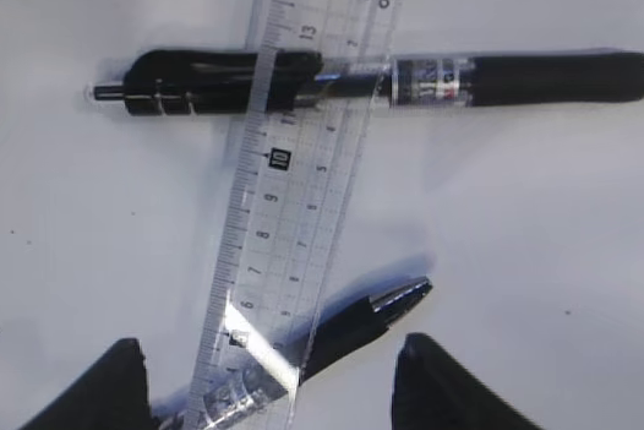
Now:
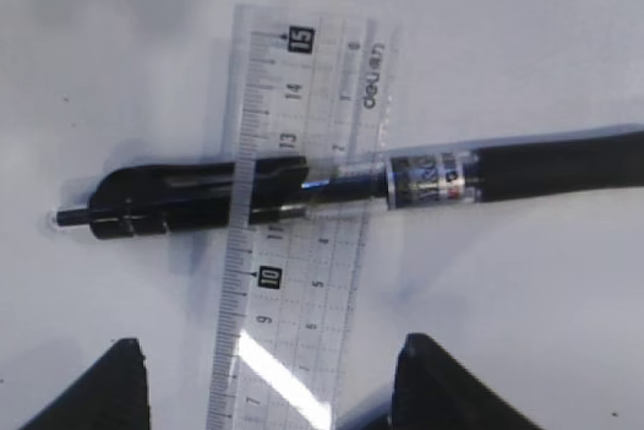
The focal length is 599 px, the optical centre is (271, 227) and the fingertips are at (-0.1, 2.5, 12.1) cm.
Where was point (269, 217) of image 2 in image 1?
[284, 106]
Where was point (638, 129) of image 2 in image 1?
[616, 50]
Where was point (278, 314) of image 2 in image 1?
[284, 193]
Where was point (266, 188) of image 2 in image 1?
[283, 79]
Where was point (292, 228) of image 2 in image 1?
[303, 115]
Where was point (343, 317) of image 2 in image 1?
[341, 201]
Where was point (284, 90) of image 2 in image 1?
out of view
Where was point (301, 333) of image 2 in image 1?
[303, 213]
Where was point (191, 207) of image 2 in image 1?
[215, 91]
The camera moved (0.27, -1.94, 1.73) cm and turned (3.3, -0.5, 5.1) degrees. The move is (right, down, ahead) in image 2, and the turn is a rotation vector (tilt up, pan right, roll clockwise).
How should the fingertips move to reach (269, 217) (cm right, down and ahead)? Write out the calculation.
In image 1: (284, 106)
Lens distortion: small
Corrected for the turn = (284, 106) rotated by (-3.3, 0.5, -5.1) degrees = (280, 141)
Disparity in y = 141 − 217 = -76 px
Pixels from centre = 141 − 227 = -86 px
Depth = (focal length × move down − pixels from centre × move ahead) / disparity = (599 × (-1.94) − (-86) × 1.73) / (-76) = (-1162.06 − (-148.78)) / (-76) = -1013.28 / (-76) = 13.3 cm
Right of the camera = (x − centre x) × depth / focal length = (269 − 271) × 13.3 / 599 = 0.0 cm
Down from the camera = (y − centre y) × depth / focal length = (217 − 227) × 13.3 / 599 = -0.2 cm
From the fingertips = (right, down, depth) − fingertips = (0.0, -0.2, 13.3) − (-0.1, 2.5, 12.1) = (0.1, -2.7, 1.2) cm
Between the fingers? no
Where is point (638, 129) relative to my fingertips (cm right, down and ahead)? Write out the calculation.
In image 1: (616, 50)
Lens distortion: small
Corrected for the turn = (616, 50) rotated by (-3.3, 0.5, -5.1) degrees = (602, 56)
Disparity in y = 56 − 129 = -73 px
Pixels from centre = 56 − 227 = -171 px
Depth = (focal length × move down − pixels from centre × move ahead) / disparity = (599 × (-1.94) − (-171) × 1.73) / (-73) = (-1162.06 − (-295.83)) / (-73) = -866.23 / (-73) = 11.9 cm
Right of the camera = (x − centre x) × depth / focal length = (638 − 271) × 11.9 / 599 = 7.3 cm
Down from the camera = (y − centre y) × depth / focal length = (129 − 227) × 11.9 / 599 = -1.9 cm
From the fingertips = (right, down, depth) − fingertips = (7.3, -1.9, 11.9) − (-0.1, 2.5, 12.1) = (7.4, -4.4, -0.2) cm
Between the fingers? no
